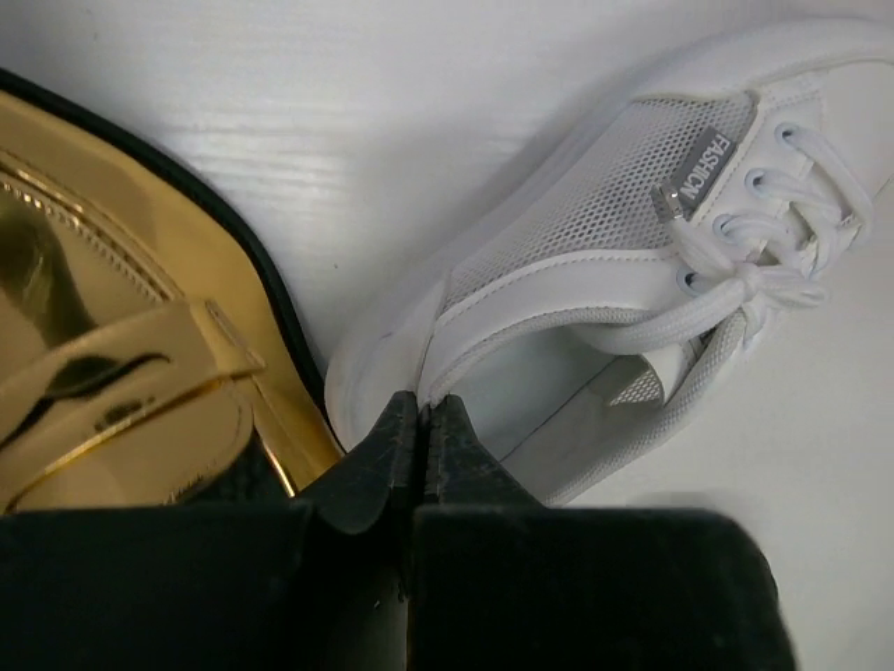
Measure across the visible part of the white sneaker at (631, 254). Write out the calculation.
Actual span ≈ 8.2 cm
Endpoints: (549, 160), (731, 368)
Span in the image = √((731 - 549)² + (368 - 160)²) = 276 px
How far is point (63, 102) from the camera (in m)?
0.182
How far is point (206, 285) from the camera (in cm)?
17.4
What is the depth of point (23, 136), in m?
0.158
